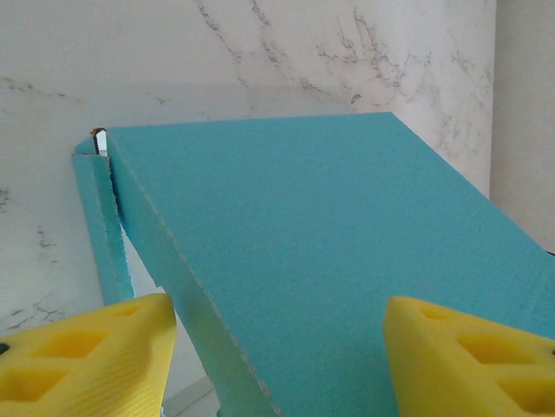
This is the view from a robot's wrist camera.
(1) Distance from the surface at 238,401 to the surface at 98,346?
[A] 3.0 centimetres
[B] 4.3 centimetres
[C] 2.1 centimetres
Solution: B
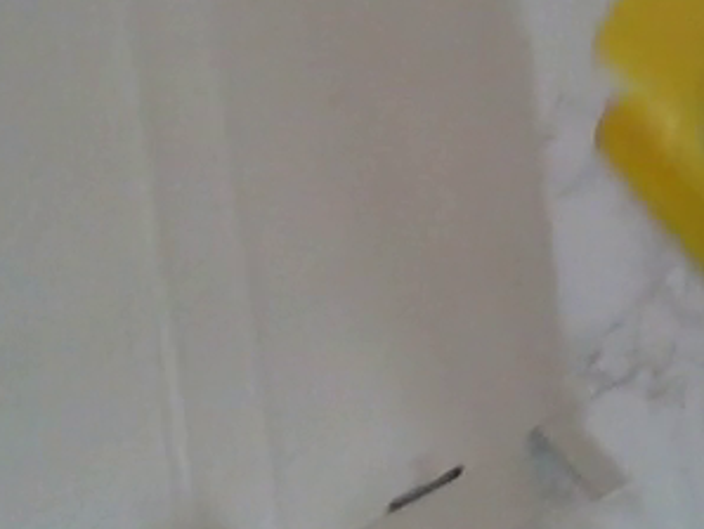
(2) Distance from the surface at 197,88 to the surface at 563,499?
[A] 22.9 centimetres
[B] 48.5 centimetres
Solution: A
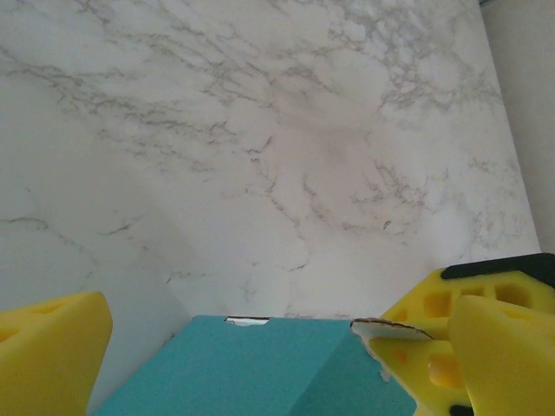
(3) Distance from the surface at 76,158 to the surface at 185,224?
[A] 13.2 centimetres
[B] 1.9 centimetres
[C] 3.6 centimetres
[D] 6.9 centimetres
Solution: D
